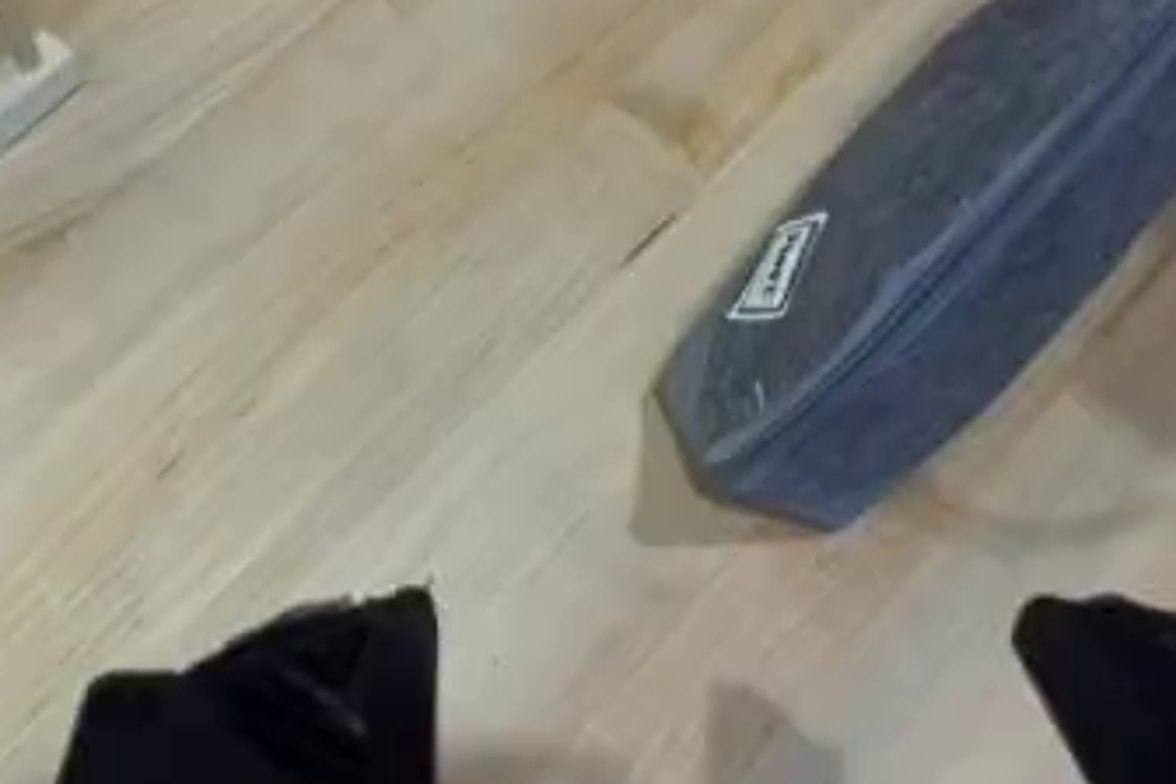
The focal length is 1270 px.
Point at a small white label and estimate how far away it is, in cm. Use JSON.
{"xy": [768, 292], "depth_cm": 37.9}
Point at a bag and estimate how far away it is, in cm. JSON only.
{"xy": [992, 187], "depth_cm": 33.7}
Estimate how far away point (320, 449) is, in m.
0.400
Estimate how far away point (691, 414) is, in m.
0.392
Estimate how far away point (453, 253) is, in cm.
42.2
